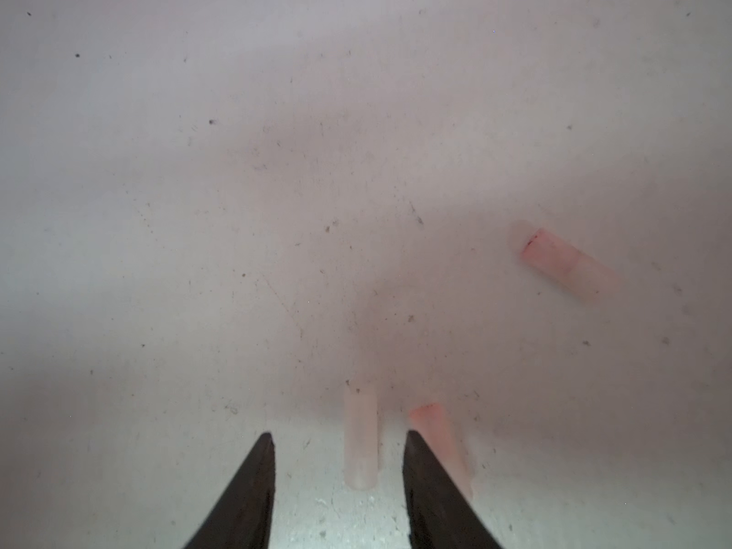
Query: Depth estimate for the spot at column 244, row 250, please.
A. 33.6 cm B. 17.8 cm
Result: B
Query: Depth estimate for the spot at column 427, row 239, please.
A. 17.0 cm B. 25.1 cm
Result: A
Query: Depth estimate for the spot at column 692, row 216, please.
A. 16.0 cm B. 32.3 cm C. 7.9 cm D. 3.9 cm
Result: A
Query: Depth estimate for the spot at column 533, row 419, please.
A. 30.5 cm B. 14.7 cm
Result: B
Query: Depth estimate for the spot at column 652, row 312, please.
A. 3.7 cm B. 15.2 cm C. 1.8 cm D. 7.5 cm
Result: B
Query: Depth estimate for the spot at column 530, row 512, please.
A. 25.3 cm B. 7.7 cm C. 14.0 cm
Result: C
